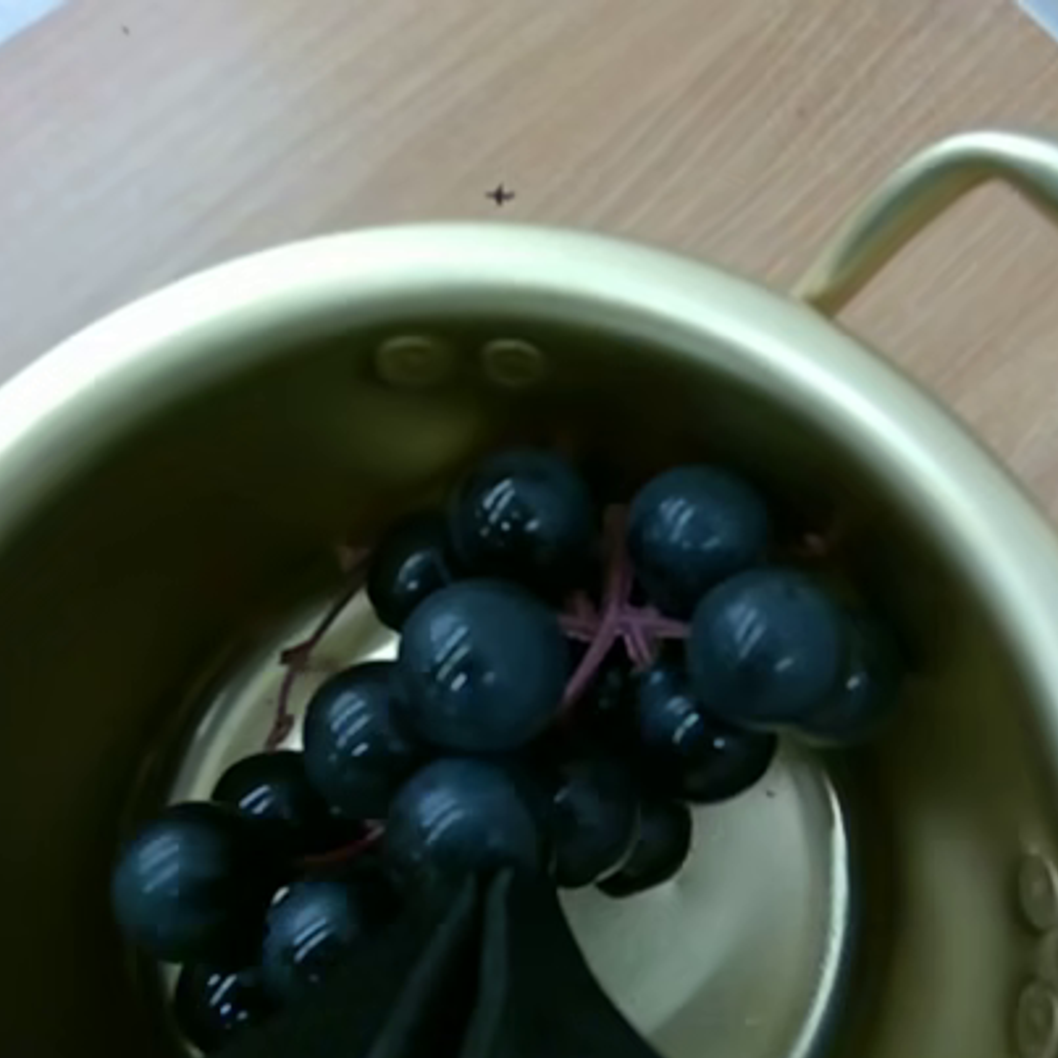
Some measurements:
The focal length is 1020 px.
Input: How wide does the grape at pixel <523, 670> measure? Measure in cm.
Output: Just about 2.1 centimeters.
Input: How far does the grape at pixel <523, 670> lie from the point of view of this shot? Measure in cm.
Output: About 11.9 centimeters from the camera.
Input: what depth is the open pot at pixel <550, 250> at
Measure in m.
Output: About 0.124 meters.
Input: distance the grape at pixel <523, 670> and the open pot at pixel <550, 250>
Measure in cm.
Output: Approximately 5.2 centimeters.
